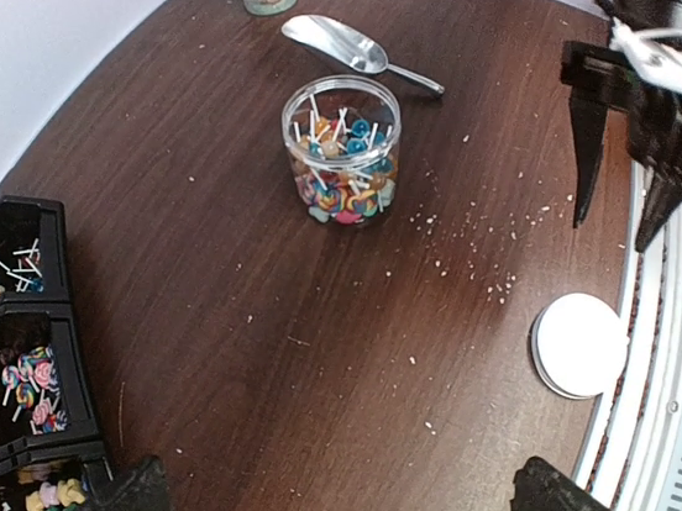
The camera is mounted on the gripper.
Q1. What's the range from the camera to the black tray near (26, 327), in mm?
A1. 287 mm.

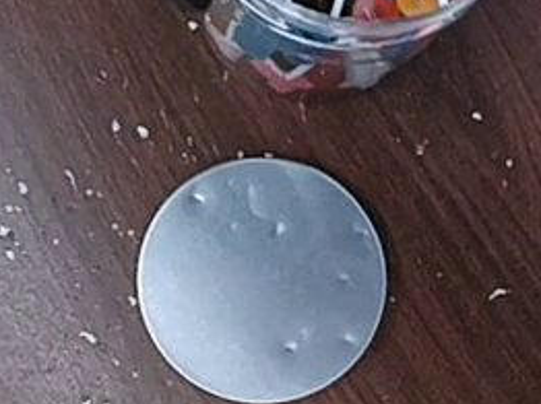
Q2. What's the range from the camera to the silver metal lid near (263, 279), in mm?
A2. 226 mm.

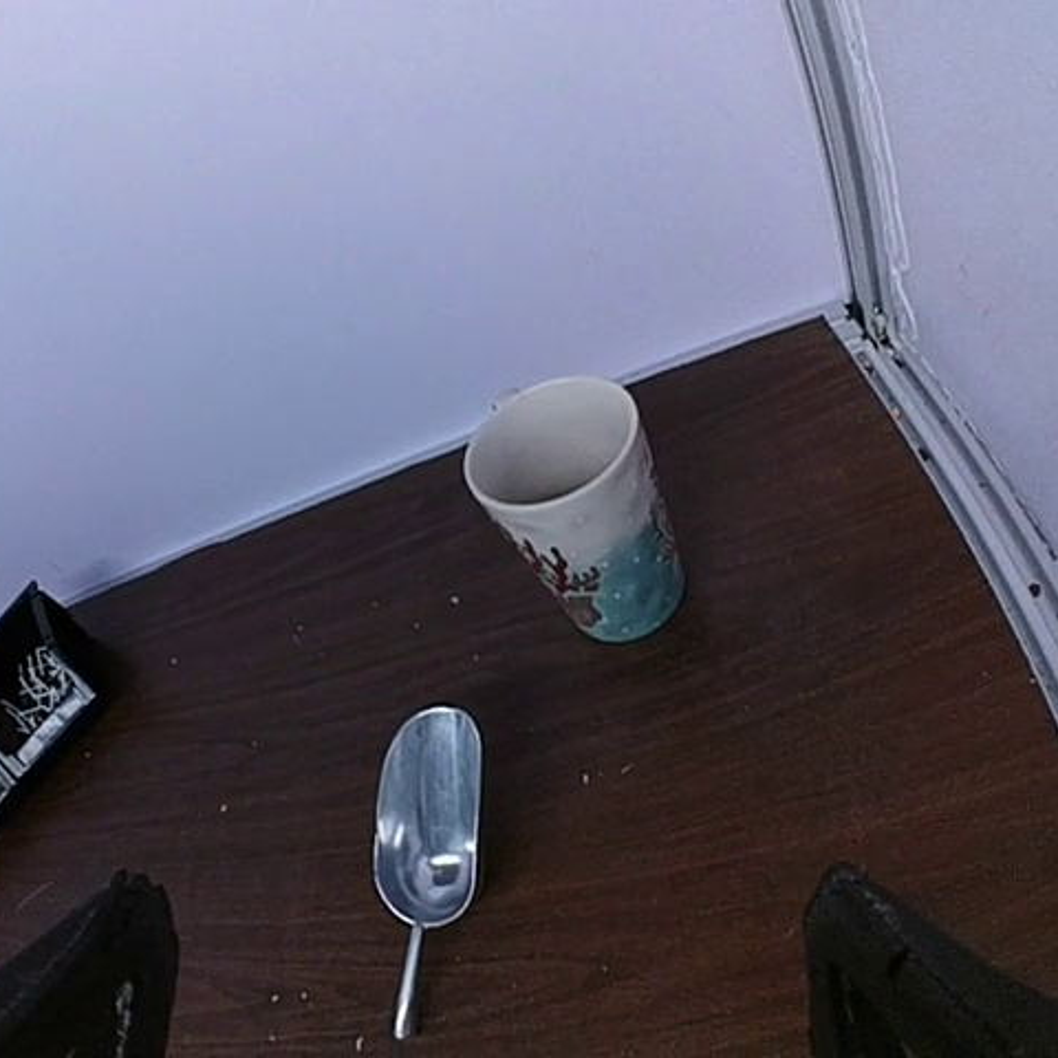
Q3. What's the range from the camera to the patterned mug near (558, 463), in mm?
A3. 416 mm.

